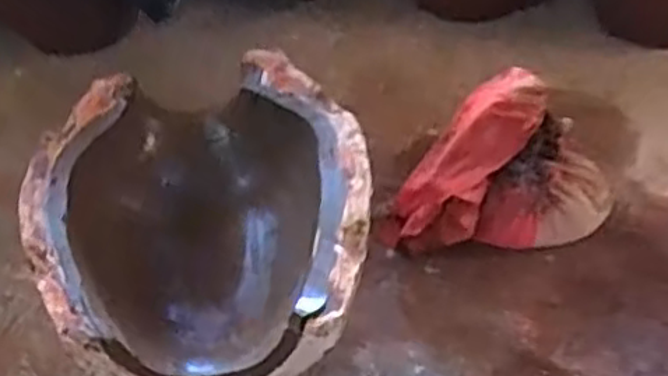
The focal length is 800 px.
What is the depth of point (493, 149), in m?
0.72
